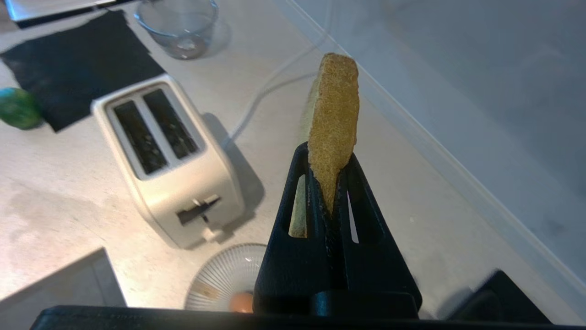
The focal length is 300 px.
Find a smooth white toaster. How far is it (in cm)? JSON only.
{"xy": [174, 163], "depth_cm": 38.4}
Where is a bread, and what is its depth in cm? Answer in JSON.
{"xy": [332, 101], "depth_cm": 11.6}
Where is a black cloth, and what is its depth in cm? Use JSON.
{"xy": [76, 64], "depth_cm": 67.2}
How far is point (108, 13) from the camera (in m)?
0.768
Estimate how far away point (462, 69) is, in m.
0.491
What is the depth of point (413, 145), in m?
0.628
